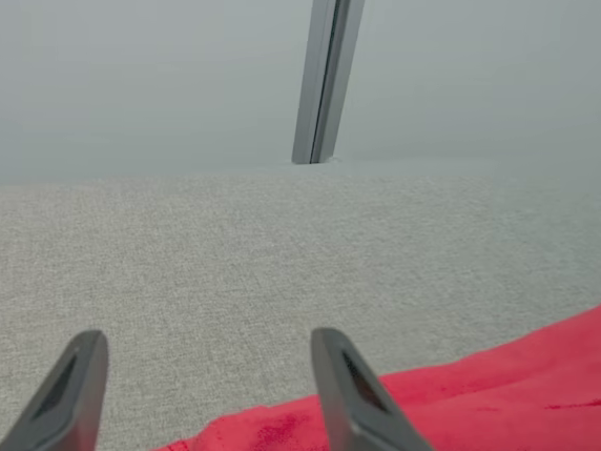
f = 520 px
closer to viewer the metal post @ (x=335, y=32) vs the spot at pixel (x=417, y=272): the spot at pixel (x=417, y=272)
the spot at pixel (x=447, y=238) distance from viewpoint: 34.0 centimeters
the spot at pixel (x=56, y=407) range from camera: 7.6 centimeters
farther-by the spot at pixel (x=54, y=38) vs the spot at pixel (x=89, y=293): 32.8 centimeters
range the metal post @ (x=335, y=32) to the spot at pixel (x=54, y=38): 34.3 centimeters
camera range to the spot at pixel (x=415, y=277): 29.4 centimeters
